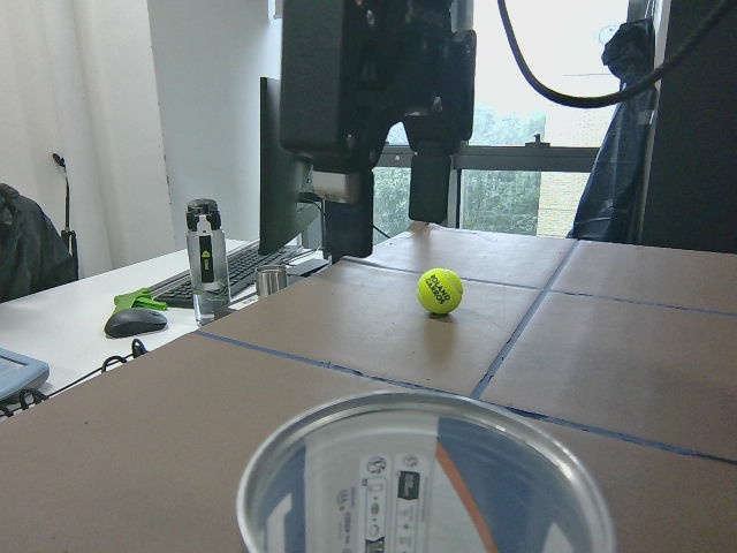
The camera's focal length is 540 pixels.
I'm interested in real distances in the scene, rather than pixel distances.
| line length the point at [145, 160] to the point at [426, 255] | 158.7 cm |
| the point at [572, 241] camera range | 122.1 cm |
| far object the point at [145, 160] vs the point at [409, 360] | the point at [145, 160] |
